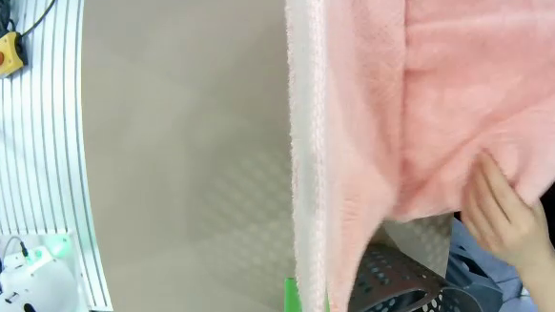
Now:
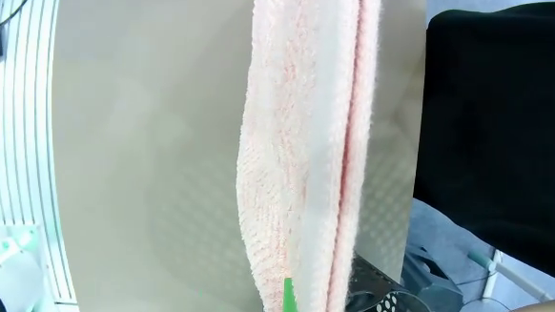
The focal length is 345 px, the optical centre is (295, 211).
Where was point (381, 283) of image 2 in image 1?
[430, 280]
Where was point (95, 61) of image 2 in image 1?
[125, 63]
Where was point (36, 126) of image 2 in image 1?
[66, 133]
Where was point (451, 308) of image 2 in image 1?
[491, 306]
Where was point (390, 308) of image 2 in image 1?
[437, 307]
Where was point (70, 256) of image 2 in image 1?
[105, 262]
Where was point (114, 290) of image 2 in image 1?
[152, 296]
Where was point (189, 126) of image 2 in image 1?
[226, 125]
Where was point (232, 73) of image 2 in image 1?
[268, 70]
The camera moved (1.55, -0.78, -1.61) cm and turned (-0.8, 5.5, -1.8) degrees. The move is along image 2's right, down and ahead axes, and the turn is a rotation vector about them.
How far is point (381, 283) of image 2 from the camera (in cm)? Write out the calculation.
Match in image 1: (430, 280)
Lens distortion: too large to triangulate
Estimated depth ≈ 38.5 cm
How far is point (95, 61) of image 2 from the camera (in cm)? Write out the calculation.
Match in image 1: (125, 63)
Lens distortion: too large to triangulate
Estimated depth ≈ 41.8 cm
